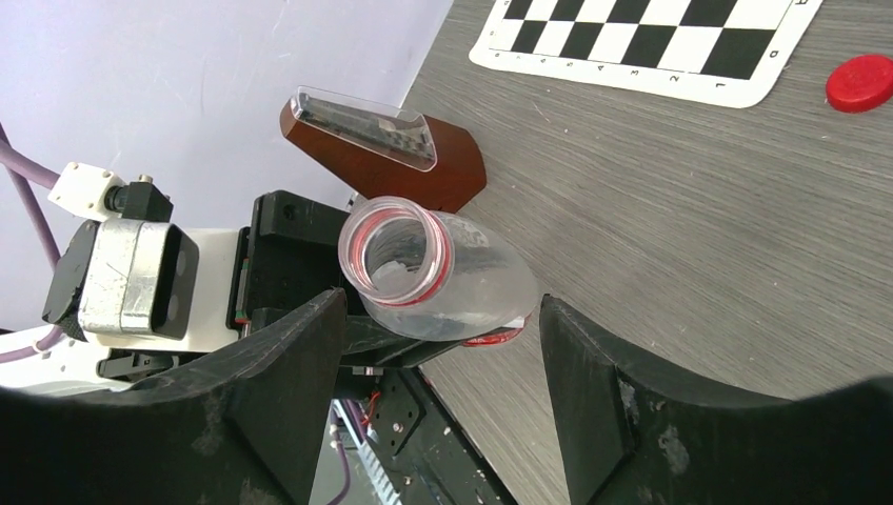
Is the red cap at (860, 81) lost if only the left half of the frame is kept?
yes
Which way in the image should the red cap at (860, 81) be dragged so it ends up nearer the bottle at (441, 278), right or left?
left
